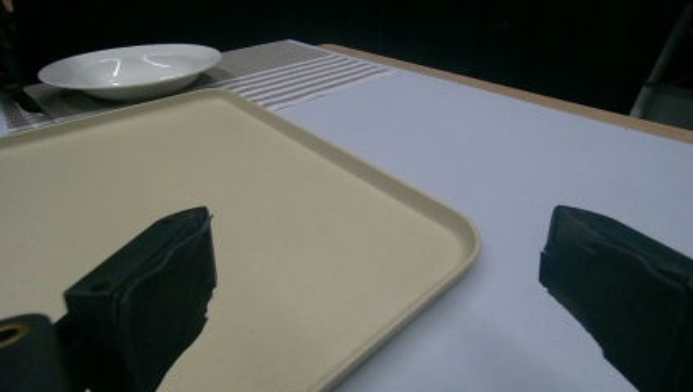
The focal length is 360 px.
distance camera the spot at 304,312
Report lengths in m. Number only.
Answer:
0.18
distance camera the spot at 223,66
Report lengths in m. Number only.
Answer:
0.55
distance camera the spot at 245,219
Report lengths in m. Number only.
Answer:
0.24
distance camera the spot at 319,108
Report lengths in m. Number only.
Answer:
0.41
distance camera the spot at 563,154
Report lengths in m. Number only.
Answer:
0.32
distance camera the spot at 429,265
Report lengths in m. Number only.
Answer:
0.21
